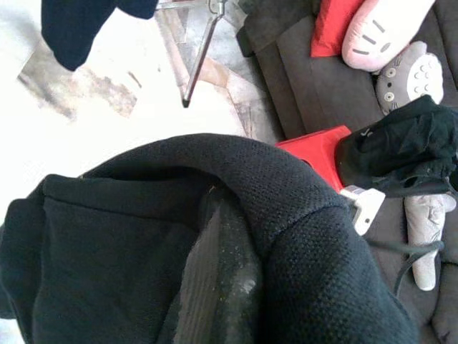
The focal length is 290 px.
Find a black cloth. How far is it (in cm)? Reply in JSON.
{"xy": [403, 155], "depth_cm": 73.8}
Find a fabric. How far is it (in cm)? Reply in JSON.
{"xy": [381, 31], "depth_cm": 94.6}
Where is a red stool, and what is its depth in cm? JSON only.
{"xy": [315, 148], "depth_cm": 92.0}
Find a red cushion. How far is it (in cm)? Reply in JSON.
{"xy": [336, 14], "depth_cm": 97.7}
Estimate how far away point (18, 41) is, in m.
0.753
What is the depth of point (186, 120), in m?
1.070
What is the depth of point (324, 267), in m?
0.050
